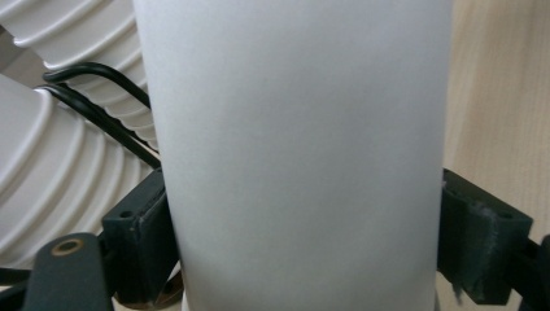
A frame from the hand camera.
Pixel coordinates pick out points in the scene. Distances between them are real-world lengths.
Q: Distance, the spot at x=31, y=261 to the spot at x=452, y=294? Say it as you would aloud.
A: twenty centimetres
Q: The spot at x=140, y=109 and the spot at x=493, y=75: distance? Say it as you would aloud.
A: twenty-four centimetres
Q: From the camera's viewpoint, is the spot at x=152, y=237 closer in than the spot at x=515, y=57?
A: yep
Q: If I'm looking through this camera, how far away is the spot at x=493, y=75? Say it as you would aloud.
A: nineteen centimetres
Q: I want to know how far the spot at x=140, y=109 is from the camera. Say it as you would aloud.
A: eighteen centimetres
